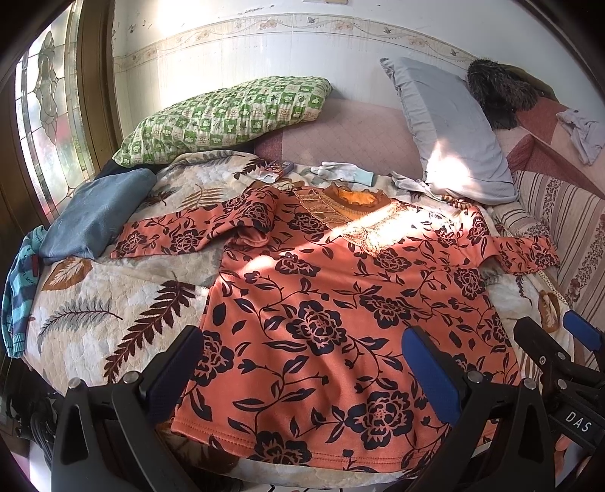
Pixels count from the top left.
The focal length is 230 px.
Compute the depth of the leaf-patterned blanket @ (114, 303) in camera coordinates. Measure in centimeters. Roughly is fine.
Around 27 centimeters

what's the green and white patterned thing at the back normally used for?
it's a pillow, used for resting your head on.

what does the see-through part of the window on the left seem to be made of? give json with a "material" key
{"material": "glass"}

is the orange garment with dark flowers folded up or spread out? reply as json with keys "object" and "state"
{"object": "orange garment", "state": "spread out"}

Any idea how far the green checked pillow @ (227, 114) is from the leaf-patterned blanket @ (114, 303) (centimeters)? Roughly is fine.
Around 54 centimeters

